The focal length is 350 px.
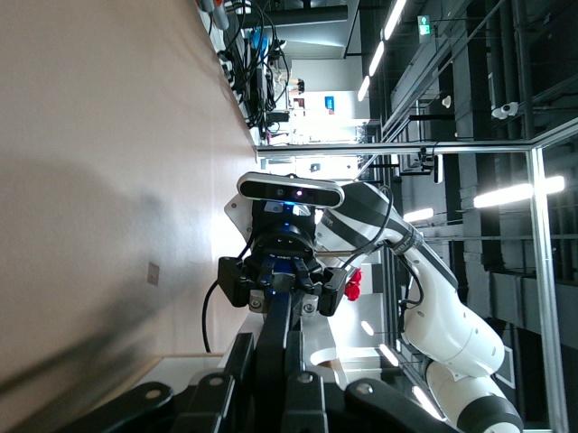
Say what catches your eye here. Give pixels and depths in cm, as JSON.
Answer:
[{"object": "handle", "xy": [278, 343], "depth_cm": 14.3}]

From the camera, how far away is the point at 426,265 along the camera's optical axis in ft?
1.943

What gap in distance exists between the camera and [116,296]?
0.316 meters

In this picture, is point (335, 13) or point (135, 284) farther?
point (335, 13)

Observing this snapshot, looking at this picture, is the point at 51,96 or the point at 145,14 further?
the point at 145,14

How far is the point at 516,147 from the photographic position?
1470 millimetres

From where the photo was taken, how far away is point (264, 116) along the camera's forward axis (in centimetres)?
130.2

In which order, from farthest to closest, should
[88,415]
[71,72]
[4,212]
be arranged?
[71,72] → [4,212] → [88,415]

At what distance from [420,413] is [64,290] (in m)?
0.247

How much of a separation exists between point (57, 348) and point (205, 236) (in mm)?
398

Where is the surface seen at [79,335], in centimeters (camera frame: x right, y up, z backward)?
(-16.0, -8.6, -26.1)

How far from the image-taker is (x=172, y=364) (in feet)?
1.221

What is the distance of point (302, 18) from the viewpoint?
1.020 meters

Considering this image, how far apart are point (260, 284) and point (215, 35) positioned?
0.687 m

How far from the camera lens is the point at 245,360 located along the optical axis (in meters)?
0.137

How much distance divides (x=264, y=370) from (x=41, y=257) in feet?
0.591

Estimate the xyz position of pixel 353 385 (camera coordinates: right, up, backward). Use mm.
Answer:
(20, -53, -112)

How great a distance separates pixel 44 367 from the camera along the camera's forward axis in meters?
0.225
